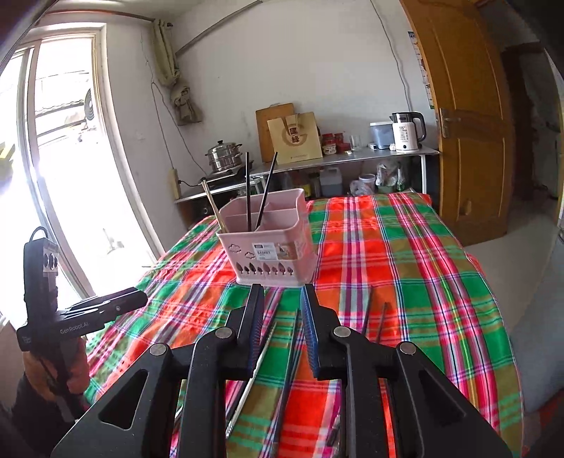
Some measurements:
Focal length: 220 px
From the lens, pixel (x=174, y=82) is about 1.35 m away.
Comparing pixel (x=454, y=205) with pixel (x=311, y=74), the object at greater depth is pixel (x=311, y=74).
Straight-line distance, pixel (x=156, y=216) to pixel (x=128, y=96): 0.94 m.
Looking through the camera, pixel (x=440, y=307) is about 0.23 m away.
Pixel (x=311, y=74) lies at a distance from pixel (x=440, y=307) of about 1.68 m.
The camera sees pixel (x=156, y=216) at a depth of 1.37 m.
